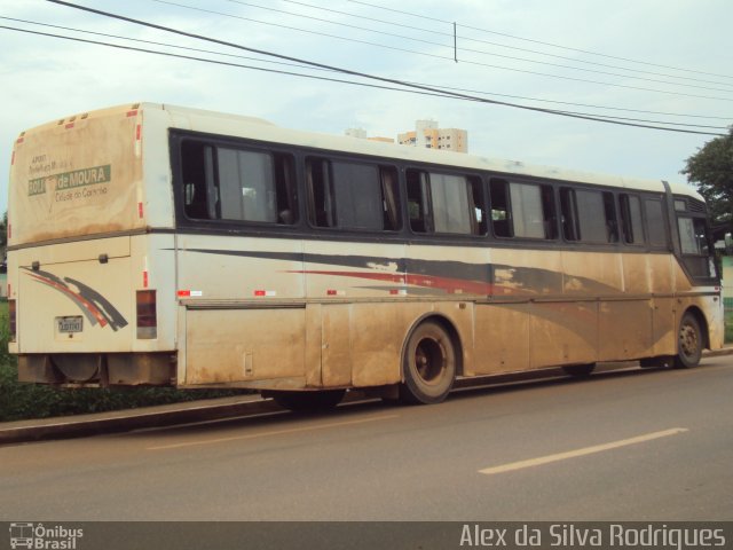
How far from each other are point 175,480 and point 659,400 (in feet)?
24.0

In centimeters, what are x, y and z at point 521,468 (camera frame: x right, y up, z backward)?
(127, -159, -791)

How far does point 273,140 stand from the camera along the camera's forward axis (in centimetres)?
1140

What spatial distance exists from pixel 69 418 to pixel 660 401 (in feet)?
24.9

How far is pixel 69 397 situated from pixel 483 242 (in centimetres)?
618

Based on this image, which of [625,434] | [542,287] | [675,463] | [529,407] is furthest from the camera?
[542,287]

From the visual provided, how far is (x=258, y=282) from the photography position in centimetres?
1095

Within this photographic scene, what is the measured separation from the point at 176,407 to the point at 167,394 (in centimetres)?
65

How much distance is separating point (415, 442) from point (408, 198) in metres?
4.48

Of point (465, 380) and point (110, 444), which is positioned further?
point (465, 380)

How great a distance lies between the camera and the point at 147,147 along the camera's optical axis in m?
10.2

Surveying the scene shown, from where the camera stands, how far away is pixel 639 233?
17.3 meters

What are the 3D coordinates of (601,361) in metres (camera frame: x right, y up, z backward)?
(3.95, -1.45, -16.19)

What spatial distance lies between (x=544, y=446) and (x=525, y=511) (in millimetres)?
2704

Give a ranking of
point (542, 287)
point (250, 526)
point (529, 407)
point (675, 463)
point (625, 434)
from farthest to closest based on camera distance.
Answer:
point (542, 287) > point (529, 407) > point (625, 434) > point (675, 463) > point (250, 526)

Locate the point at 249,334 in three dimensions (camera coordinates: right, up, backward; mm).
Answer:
(-1319, -663, -10828)

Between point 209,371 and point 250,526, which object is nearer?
point 250,526

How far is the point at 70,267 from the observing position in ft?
35.9

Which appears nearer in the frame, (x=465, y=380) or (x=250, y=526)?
(x=250, y=526)

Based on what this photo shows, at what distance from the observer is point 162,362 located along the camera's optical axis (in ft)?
33.6

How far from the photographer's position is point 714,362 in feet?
66.1

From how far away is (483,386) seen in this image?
651 inches

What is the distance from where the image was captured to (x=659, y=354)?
17562mm
